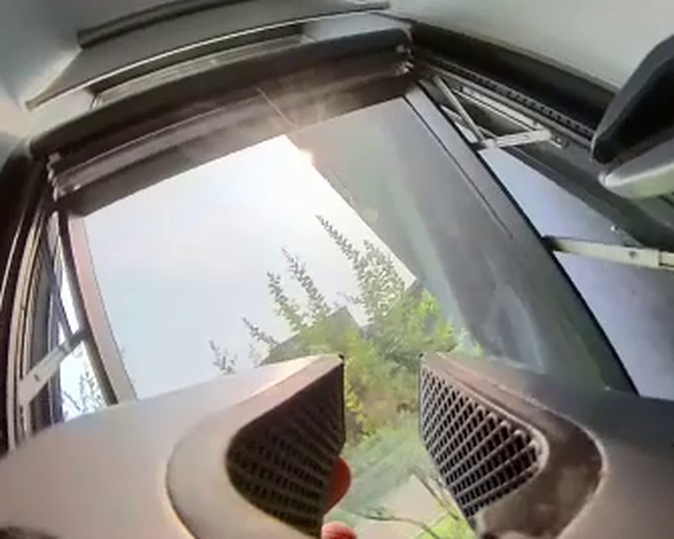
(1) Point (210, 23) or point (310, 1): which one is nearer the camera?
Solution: Point (210, 23).
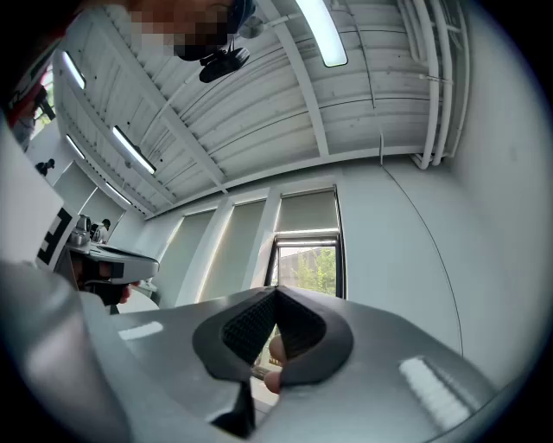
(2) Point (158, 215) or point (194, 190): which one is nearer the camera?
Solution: Point (194, 190).
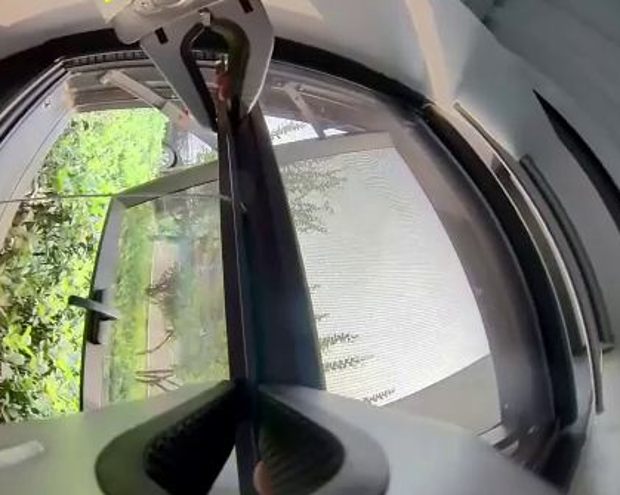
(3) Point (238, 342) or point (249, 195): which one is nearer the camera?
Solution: Point (238, 342).
